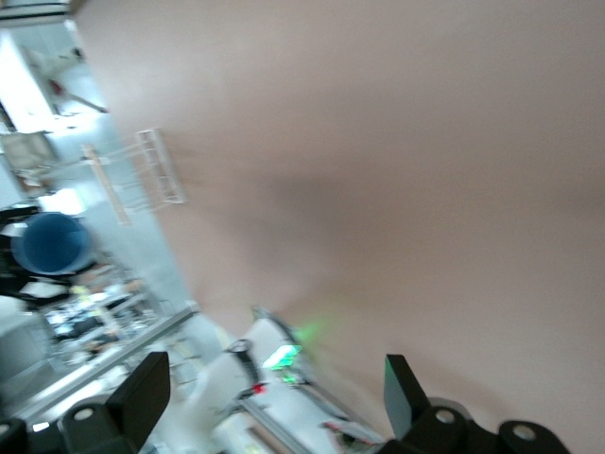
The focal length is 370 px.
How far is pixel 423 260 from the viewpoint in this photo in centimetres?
54.2

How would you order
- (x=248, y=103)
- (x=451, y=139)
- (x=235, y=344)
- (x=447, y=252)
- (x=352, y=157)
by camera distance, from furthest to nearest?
1. (x=235, y=344)
2. (x=248, y=103)
3. (x=352, y=157)
4. (x=447, y=252)
5. (x=451, y=139)

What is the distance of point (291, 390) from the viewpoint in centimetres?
107.5

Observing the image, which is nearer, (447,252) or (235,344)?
(447,252)

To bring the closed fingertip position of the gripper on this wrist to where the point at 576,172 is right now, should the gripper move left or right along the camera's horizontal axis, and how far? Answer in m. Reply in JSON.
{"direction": "right", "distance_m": 0.273}

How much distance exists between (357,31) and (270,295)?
68.5 cm

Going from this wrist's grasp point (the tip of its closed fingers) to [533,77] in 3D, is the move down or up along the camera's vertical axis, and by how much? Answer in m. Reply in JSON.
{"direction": "up", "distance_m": 0.202}

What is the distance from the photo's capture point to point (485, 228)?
0.445 meters

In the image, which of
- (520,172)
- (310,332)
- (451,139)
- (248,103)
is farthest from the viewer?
(310,332)

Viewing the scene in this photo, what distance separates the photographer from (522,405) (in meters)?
0.526

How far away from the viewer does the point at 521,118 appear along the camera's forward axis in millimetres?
364

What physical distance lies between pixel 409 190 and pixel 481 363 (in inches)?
11.27

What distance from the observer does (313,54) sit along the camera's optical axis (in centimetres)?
51.7

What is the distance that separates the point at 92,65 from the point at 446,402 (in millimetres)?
1354

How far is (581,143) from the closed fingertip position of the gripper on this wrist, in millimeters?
348

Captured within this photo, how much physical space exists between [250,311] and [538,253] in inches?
33.83

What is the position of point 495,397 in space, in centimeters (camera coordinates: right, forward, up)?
(29.3, 55.6, -26.0)

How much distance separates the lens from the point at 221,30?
63.5 centimetres

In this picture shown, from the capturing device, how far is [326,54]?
1.643 feet

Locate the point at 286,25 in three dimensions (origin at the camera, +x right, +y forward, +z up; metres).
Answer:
(-0.026, 0.526, 0.295)

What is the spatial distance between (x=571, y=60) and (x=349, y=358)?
2.255 feet

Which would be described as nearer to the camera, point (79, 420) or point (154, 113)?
point (79, 420)

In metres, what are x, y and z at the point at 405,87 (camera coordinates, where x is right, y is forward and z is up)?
(0.121, 0.441, 0.171)

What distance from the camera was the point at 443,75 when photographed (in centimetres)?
40.0

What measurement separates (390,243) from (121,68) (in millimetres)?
909

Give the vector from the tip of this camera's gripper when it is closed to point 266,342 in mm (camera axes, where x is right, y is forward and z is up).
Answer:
(-95, 831, -251)

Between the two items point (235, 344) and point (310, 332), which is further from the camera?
point (235, 344)
